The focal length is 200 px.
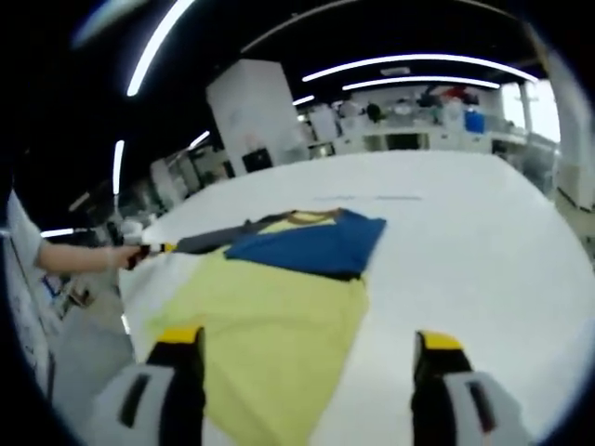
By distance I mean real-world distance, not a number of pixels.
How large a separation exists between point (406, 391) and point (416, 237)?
0.238 metres

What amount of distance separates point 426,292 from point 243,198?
0.797 m

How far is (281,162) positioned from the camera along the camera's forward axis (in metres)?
2.918

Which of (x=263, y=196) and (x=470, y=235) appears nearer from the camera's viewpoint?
(x=470, y=235)

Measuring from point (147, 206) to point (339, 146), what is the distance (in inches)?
199.79

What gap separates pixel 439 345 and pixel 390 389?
0.315ft

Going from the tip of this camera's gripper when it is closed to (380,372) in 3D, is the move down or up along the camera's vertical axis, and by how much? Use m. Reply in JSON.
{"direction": "down", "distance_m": 0.068}

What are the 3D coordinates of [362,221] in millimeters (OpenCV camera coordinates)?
(106, -35, 362)

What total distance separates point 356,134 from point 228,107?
2.116 meters

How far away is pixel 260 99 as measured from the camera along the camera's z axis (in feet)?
7.796

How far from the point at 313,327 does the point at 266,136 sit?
3019 millimetres

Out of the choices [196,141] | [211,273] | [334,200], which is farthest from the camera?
[196,141]

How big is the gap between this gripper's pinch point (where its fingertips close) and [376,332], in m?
0.092

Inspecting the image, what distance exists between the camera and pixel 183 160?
14.961 ft

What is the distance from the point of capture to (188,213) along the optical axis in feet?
3.280

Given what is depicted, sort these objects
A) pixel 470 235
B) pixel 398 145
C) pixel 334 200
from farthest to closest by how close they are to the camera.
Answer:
pixel 398 145, pixel 334 200, pixel 470 235

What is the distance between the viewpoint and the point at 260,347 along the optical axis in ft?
0.651

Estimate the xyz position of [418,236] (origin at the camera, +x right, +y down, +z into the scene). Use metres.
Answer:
(0.185, -0.006, 0.285)

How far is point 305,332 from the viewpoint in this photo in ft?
0.670

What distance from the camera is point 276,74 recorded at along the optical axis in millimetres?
2493

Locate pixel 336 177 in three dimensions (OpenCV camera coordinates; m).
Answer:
(0.108, -0.233, 0.690)

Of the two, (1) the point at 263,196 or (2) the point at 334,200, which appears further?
(1) the point at 263,196

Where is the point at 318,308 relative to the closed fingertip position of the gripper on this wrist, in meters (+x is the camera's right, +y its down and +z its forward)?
(0.003, 0.028, 0.102)

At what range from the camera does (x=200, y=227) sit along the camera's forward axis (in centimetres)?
67.1

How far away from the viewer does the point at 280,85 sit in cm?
261.4

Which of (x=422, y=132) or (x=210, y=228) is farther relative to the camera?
(x=422, y=132)

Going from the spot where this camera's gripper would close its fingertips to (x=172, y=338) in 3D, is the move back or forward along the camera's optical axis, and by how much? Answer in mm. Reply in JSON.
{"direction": "back", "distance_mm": 52}
